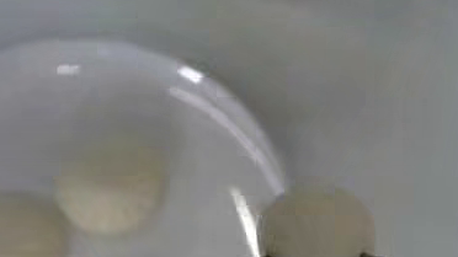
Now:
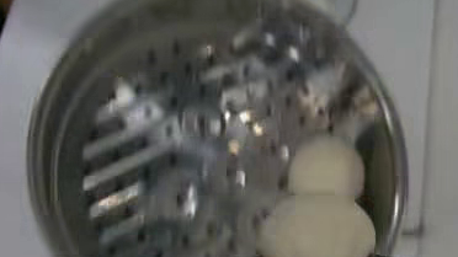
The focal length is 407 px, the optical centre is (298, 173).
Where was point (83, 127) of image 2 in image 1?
out of view
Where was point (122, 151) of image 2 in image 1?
out of view
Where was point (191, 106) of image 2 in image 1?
out of view
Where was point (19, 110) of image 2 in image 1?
out of view
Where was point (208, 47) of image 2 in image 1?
out of view
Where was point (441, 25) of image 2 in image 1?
out of view
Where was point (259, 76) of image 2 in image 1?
out of view
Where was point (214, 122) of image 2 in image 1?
out of view
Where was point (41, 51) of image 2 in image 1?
out of view
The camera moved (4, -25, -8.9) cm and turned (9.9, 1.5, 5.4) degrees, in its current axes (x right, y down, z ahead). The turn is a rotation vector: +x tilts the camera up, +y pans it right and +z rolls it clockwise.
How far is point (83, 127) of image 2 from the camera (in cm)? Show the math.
Same point in image 1: out of view, so can't triangulate
Depth: about 33.7 cm
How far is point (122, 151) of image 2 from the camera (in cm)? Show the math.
Same point in image 1: out of view, so can't triangulate
Depth: about 34.8 cm
